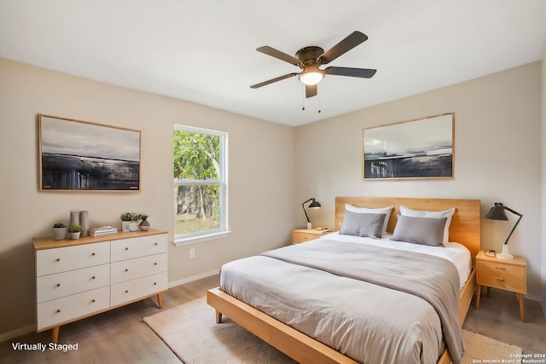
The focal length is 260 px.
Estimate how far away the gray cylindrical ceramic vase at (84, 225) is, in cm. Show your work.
Edge pixels: (83, 210), (85, 236)
Physical size ≈ 25.7 cm
Size in pixels = √((85 - 83)² + (236 - 210)²) = 26 px
Distance = focal length · physical size / size in pixels = 260 · 25.7 / 26 = 257.0 cm
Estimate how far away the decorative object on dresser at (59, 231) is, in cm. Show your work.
Edge pixels: (59, 223), (59, 240)
Physical size ≈ 16.0 cm
Size in pixels = 240 - 223 = 17 px
Distance = focal length · physical size / size in pixels = 260 · 16.0 / 17 = 244.7 cm
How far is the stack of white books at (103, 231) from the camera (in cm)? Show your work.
Edge pixels: (88, 233), (117, 229)
Physical size ≈ 29.2 cm
Size in pixels = √((117 - 88)² + (233 - 229)²) = 29 px
Distance = focal length · physical size / size in pixels = 260 · 29.2 / 29 = 261.8 cm
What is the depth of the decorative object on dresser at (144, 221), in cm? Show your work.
Edge pixels: (144, 214), (144, 231)
Physical size ≈ 19.0 cm
Size in pixels = 231 - 214 = 17 px
Distance = focal length · physical size / size in pixels = 260 · 19.0 / 17 = 290.6 cm
